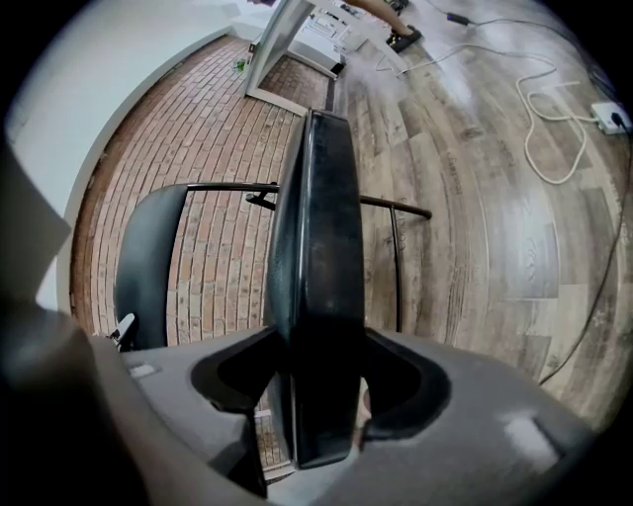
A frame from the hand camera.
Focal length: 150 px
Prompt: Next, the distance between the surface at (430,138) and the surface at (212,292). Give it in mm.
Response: about 1126 millimetres

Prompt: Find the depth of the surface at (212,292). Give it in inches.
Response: about 23.9 inches

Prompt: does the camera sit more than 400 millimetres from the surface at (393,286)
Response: yes

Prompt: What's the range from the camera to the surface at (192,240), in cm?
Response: about 57.2 centimetres

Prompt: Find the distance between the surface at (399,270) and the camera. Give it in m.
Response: about 0.493 metres

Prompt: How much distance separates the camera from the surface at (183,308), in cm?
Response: about 52.7 centimetres

